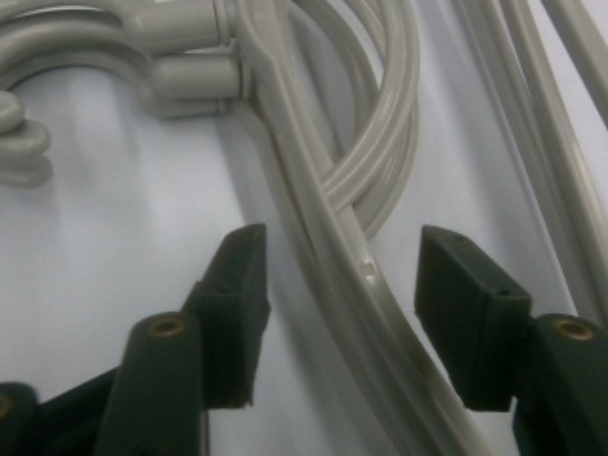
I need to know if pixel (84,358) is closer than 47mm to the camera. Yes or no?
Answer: No.
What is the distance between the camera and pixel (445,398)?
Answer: About 86mm.
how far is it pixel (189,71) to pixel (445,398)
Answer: About 113mm.
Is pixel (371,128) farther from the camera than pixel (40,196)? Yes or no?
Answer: No.
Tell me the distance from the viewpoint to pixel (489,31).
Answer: About 172mm.
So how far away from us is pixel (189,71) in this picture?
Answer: About 126mm.
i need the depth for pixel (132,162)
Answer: About 134mm.
